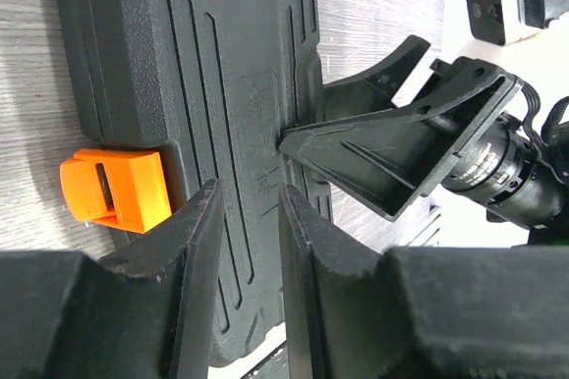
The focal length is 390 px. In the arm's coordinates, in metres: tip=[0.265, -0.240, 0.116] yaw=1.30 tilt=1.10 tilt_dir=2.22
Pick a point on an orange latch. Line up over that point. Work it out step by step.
Orange latch: at (115, 189)
Going straight down, the gripper lands at: (192, 178)
Error right in the picture ≈ -0.023 m
Error up in the picture ≈ -0.005 m
Picture right, in the arm's axes = (cos(yaw), sin(yaw)) = (cos(1.30), sin(1.30)) = (0.267, 0.964)
Picture up, in the arm's axes = (-sin(yaw), cos(yaw)) = (-0.964, 0.267)
Move = error right · picture right + error up · picture up = -0.023 · (0.267, 0.964) + (-0.005) · (-0.964, 0.267) = (-0.001, -0.024) m
Goal = tip + move = (0.265, -0.240) + (-0.001, -0.024) = (0.264, -0.264) m
Distance to move = √((-0.001)² + (-0.024)²) = 0.024 m
Lined up already (within 0.02 m)? 0.024 ≥ 0.02, so no
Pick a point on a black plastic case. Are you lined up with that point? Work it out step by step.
Black plastic case: at (188, 6)
Going straight down, the gripper lands at: (192, 178)
Error right in the picture ≈ -0.001 m
Error up in the picture ≈ 0.074 m
Picture right, in the arm's axes = (cos(yaw), sin(yaw)) = (cos(1.30), sin(1.30)) = (0.267, 0.964)
Picture up, in the arm's axes = (-sin(yaw), cos(yaw)) = (-0.964, 0.267)
Move = error right · picture right + error up · picture up = -0.001 · (0.267, 0.964) + 0.074 · (-0.964, 0.267) = (-0.072, 0.019) m
Goal = tip + move = (0.265, -0.240) + (-0.072, 0.019) = (0.193, -0.221) m
Distance to move = √((-0.072)² + 0.019²) = 0.074 m
Lined up (within 0.02 m)? 0.074 ≥ 0.02, so no
